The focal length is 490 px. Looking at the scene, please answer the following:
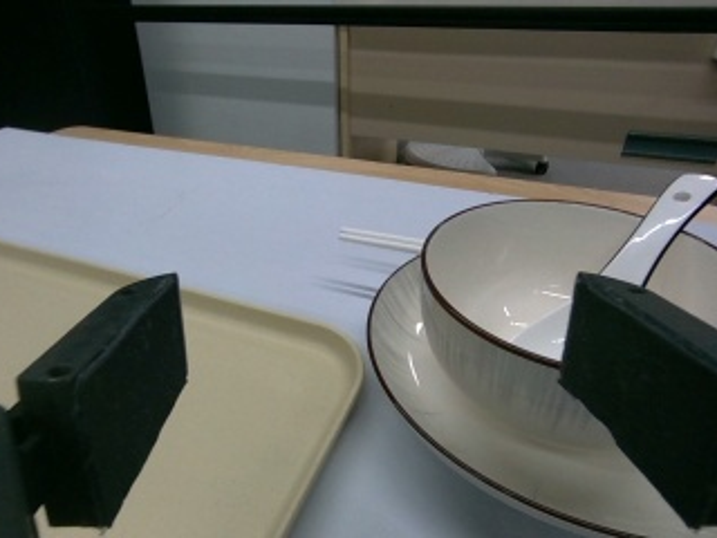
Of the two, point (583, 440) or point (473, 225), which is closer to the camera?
point (583, 440)

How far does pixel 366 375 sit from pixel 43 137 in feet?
1.778

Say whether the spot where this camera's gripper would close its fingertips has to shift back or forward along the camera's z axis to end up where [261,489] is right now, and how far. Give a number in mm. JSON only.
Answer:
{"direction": "forward", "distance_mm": 63}

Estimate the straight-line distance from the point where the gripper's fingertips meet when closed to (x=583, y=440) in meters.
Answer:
0.089

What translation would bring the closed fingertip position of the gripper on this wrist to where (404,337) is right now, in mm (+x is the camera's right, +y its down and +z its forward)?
(18, 22, 108)

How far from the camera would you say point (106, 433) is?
0.067 metres

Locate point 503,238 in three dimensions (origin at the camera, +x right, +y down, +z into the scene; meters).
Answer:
(0.064, -0.013, 0.220)

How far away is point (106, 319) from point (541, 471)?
6.54 inches

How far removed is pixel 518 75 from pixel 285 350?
1.182 m

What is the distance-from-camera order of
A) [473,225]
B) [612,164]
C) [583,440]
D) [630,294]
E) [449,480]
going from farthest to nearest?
[612,164] → [473,225] → [449,480] → [583,440] → [630,294]

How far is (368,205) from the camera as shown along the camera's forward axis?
394 millimetres

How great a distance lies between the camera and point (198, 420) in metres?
0.202

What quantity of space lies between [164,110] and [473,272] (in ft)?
5.405

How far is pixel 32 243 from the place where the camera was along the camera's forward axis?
1.097 feet

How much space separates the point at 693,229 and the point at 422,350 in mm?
258

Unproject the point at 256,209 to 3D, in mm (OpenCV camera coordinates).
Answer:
(-82, -47, 385)

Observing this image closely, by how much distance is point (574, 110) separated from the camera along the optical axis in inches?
47.33

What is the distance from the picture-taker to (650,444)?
0.261ft

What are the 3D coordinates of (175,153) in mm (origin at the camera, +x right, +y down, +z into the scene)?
(-194, -123, 507)

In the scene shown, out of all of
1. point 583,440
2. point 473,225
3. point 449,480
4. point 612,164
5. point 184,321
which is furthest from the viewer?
point 612,164

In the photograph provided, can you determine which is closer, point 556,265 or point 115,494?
point 115,494

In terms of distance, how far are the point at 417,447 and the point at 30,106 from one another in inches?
55.11

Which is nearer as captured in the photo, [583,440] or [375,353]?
[583,440]

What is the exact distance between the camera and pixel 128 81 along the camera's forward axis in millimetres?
1380

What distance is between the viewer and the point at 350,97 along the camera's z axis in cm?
141.8

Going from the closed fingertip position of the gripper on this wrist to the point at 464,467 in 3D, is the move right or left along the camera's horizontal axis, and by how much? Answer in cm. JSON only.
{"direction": "right", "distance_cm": 3.0}

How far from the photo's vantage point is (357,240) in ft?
1.123
